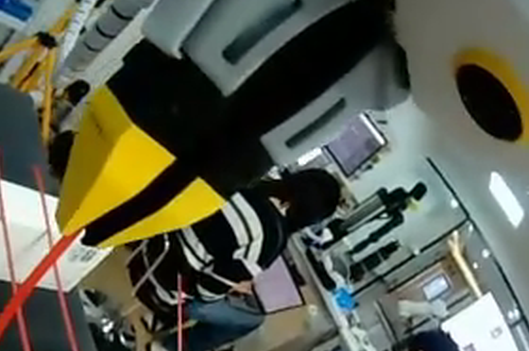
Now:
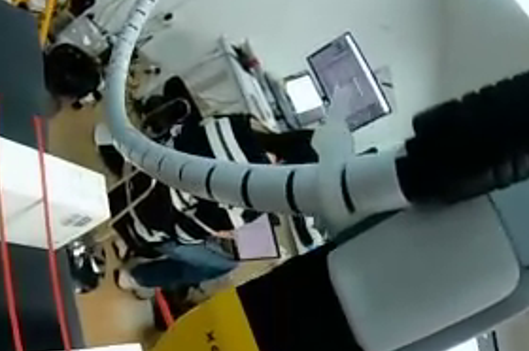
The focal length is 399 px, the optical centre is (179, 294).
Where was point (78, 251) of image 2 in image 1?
[107, 328]
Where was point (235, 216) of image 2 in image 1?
[251, 264]
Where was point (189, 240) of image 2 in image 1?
[211, 296]
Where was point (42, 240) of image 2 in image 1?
[52, 280]
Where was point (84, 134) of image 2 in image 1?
hidden
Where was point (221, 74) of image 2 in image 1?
hidden
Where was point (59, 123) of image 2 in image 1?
hidden
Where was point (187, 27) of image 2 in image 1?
hidden
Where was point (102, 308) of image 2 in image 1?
out of view
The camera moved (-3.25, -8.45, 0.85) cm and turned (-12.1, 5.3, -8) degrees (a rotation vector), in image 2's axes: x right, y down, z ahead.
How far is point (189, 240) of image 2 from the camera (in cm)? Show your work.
Same point in image 1: (211, 296)
Lens distortion: small
With the camera's turn undone = (211, 296) rotated by (12.1, -5.3, 8) degrees = (180, 213)
Parallax in y = 213 − 240 = -27 px
Pixels from centre = 213 − 294 = -81 px
Depth = (focal length × move down − pixels from centre × move ahead) / parallax = (399 × (-8.45) − (-81) × 0.85) / (-27) = (-3371.55 − (-68.85)) / (-27) = -3302.7 / (-27) = 122.3 cm
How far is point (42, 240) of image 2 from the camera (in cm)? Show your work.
Same point in image 1: (52, 280)
Lens distortion: too large to triangulate
Estimated depth ≈ 48.0 cm
